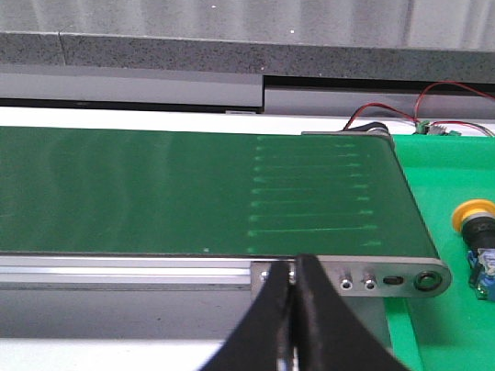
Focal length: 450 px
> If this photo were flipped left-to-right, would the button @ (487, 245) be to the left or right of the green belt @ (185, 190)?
left
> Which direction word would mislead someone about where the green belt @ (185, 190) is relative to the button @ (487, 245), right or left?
right
